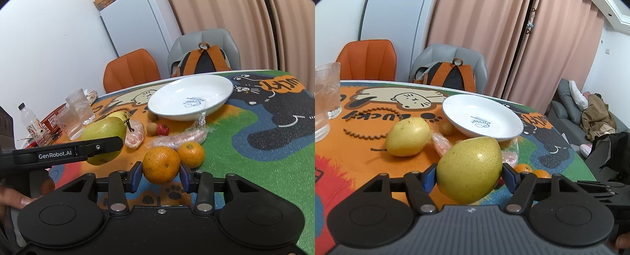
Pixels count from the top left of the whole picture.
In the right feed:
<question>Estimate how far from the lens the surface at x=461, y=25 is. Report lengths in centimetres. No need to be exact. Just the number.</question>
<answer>123</answer>
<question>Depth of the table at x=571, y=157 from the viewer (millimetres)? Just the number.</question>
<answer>363</answer>
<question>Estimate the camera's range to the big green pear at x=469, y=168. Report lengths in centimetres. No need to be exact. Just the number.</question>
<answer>11</answer>
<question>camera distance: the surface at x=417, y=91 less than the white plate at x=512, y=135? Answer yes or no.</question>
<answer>no</answer>
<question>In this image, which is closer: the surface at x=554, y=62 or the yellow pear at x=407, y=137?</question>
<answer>yellow pear at x=407, y=137</answer>
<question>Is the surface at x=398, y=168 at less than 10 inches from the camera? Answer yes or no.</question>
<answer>yes</answer>
